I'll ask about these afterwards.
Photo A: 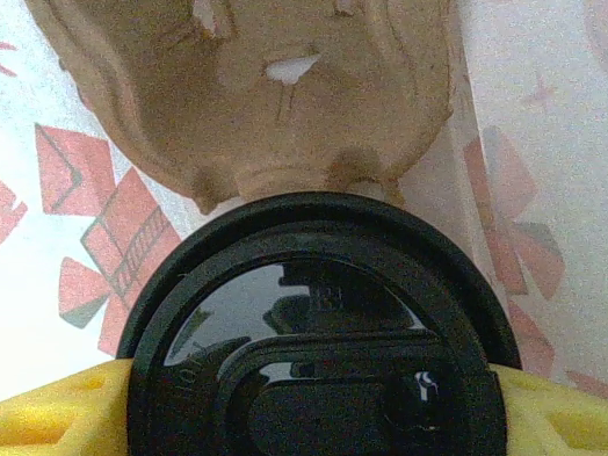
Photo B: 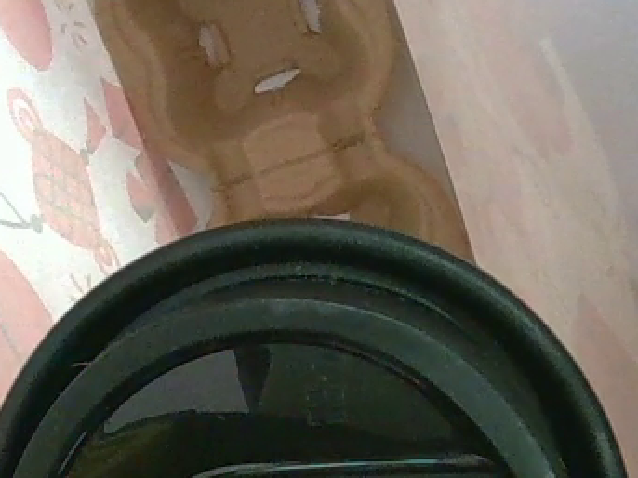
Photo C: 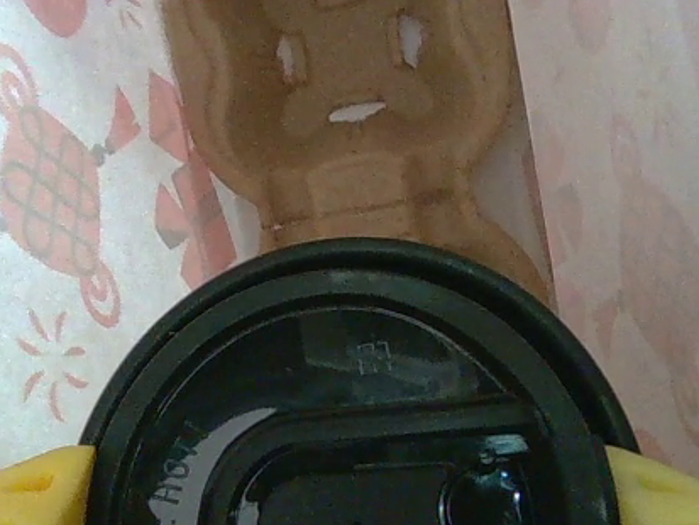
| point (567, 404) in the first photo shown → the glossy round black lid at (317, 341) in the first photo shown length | 4.2 cm. |
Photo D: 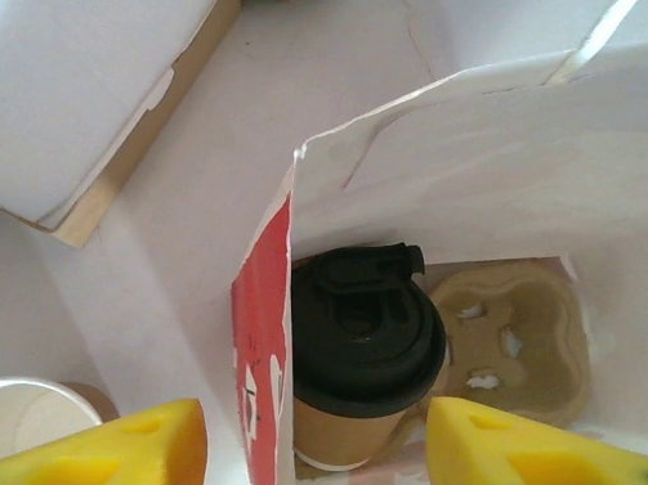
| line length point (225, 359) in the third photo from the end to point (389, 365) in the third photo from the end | 1.9 cm. |
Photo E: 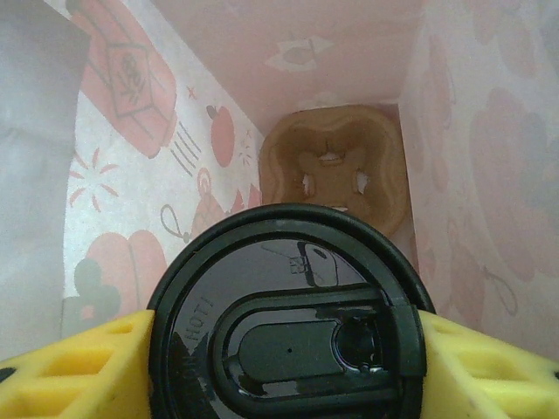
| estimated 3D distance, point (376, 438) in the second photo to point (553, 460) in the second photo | 2.0 cm. |
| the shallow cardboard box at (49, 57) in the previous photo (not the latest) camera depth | 30.9 cm. |
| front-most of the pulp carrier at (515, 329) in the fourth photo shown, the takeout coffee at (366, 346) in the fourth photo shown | The takeout coffee. |
